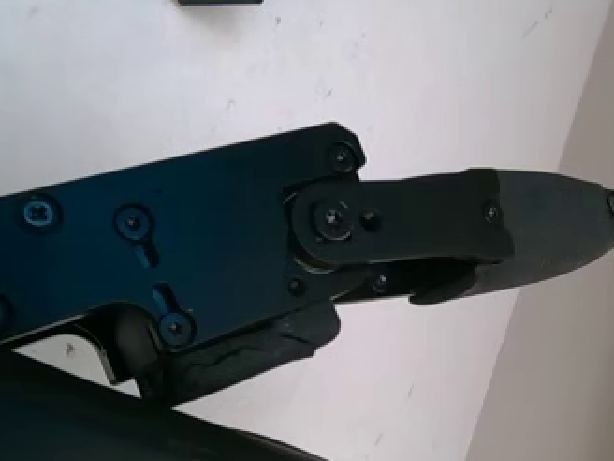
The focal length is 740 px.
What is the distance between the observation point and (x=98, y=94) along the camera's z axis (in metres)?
0.259

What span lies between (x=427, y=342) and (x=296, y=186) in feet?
1.608

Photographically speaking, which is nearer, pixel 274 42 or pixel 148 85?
pixel 148 85

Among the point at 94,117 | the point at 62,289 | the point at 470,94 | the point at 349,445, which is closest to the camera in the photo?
the point at 62,289

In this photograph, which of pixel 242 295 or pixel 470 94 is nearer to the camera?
pixel 242 295

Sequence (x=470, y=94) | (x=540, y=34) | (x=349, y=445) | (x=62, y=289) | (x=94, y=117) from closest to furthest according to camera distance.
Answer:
(x=62, y=289), (x=94, y=117), (x=349, y=445), (x=470, y=94), (x=540, y=34)

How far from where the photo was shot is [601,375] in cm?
95.6

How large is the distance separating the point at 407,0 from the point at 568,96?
476 millimetres

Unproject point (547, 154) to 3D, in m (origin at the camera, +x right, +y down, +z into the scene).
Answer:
(0.267, -0.084, 0.807)

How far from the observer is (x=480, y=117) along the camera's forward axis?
0.597 meters

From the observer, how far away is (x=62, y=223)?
0.255ft

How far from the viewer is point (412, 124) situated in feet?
1.592

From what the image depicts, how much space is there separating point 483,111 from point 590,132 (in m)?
0.643

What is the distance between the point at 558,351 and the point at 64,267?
3.289 feet

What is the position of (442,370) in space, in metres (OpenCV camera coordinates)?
(0.114, 0.117, 0.603)

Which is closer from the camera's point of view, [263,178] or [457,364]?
[263,178]

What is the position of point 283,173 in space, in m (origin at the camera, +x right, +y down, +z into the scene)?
(-0.003, -0.007, 0.090)

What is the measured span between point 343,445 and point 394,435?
84 mm

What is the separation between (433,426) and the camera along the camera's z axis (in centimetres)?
60.3

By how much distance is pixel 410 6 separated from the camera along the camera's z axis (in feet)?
1.507

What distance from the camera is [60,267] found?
7.7 centimetres

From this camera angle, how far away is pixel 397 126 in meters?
0.465

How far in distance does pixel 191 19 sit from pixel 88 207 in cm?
22.8
